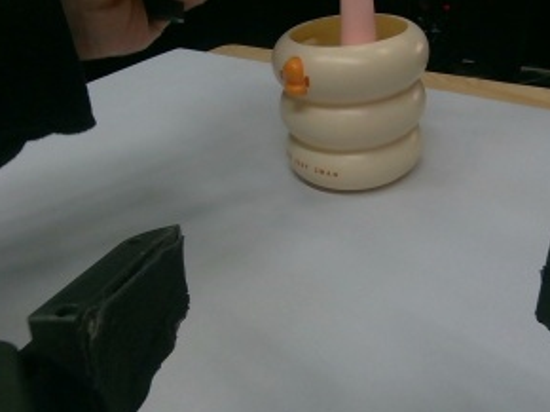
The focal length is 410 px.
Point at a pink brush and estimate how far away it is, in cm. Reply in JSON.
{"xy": [357, 31], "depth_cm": 25.8}
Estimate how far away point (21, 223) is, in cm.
30.9
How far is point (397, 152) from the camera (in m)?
0.281
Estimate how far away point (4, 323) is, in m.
0.232
